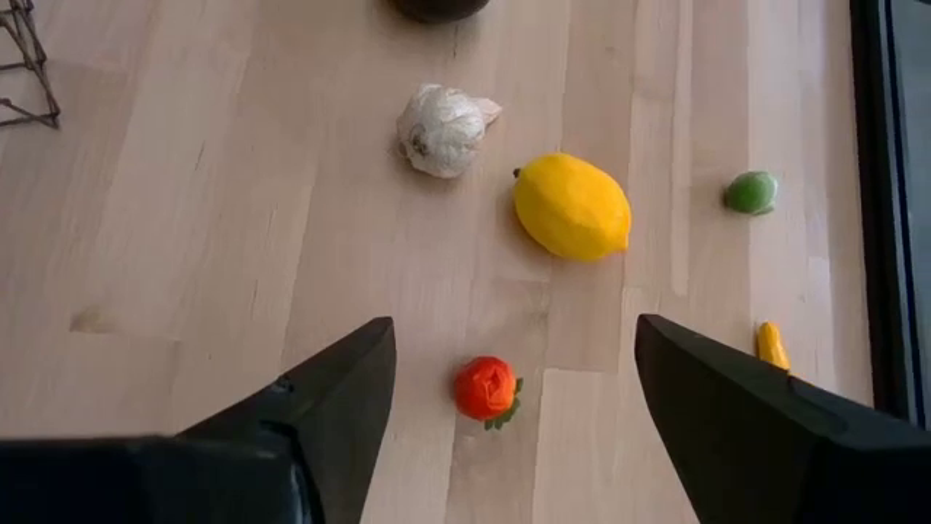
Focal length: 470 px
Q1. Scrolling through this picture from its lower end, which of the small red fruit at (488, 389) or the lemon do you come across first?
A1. the small red fruit

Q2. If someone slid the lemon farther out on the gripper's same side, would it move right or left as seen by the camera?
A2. right

